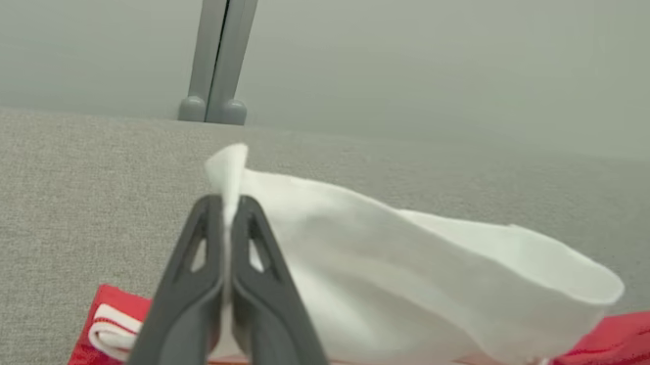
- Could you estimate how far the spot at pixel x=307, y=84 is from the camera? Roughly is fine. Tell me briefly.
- 75 cm or so.
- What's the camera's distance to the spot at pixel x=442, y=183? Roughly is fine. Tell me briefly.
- Around 43 cm.
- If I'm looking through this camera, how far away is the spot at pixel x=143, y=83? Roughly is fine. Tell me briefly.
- About 66 cm.
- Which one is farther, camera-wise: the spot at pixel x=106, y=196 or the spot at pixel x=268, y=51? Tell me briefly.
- The spot at pixel x=268, y=51.
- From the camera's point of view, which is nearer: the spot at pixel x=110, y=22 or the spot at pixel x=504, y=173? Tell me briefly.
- The spot at pixel x=504, y=173 is the nearer one.
